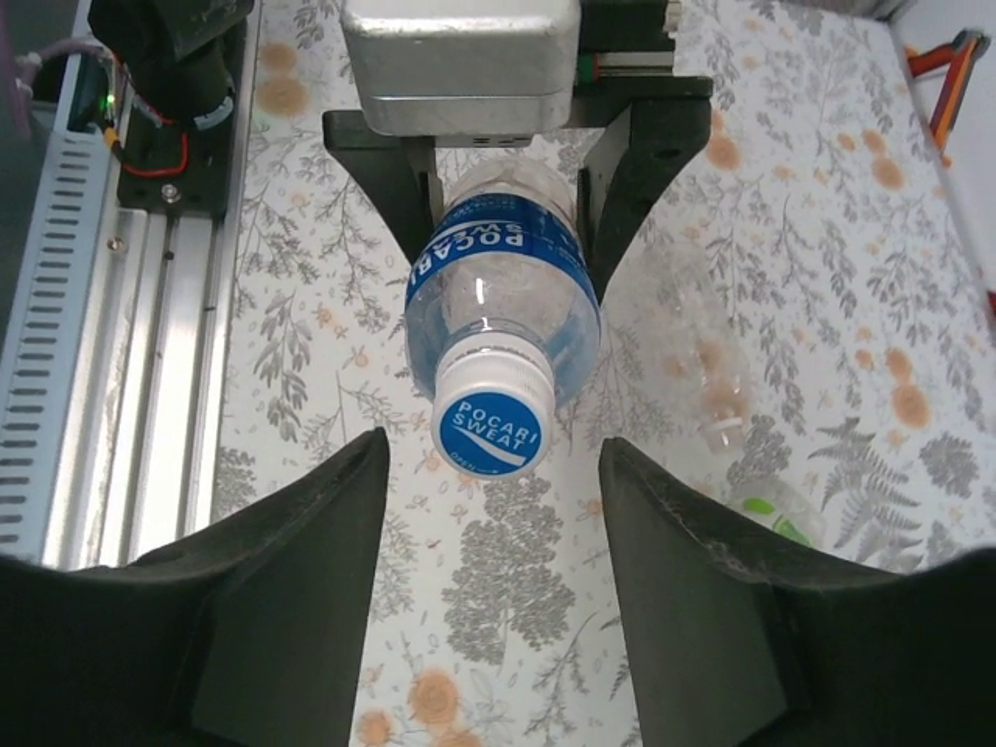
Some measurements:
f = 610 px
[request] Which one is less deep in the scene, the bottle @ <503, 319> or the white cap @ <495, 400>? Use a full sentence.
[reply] Of the bottle @ <503, 319> and the white cap @ <495, 400>, the lower depth value goes to the white cap.
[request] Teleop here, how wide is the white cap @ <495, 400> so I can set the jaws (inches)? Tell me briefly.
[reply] The breadth of the white cap @ <495, 400> is about 1.1 inches.
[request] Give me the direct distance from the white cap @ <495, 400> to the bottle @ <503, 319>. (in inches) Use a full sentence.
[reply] The real-world distance between the white cap @ <495, 400> and the bottle @ <503, 319> is approximately 1.3 inches.
